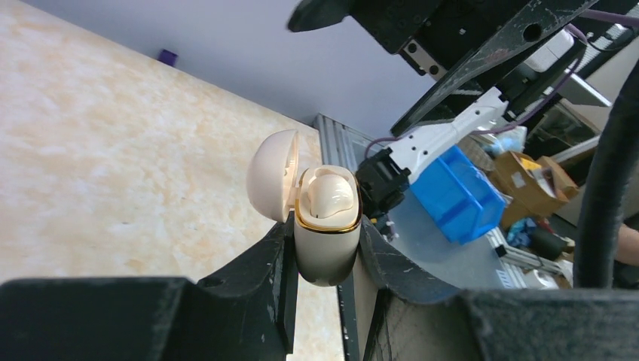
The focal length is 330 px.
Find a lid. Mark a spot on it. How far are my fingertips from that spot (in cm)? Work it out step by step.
Where the fingertips would meet: pixel (324, 222), depth ≈ 14.9 cm
Lid: pixel (271, 176), depth ≈ 10.5 cm
Forward = object depth - fingertip depth = 10.5 - 14.9 = -4.4 cm
Right of the fingertips ≈ -1.7 cm
Down from the fingertips ≈ -2.1 cm
Straight-line distance = √(forward² + right² + down²) = √((-4.4)² + (-1.7)² + (-2.1)²) = 5.2 cm
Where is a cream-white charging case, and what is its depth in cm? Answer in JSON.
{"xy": [325, 202], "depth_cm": 10.3}
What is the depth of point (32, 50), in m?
0.49
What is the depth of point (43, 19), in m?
0.54
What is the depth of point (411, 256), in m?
0.65
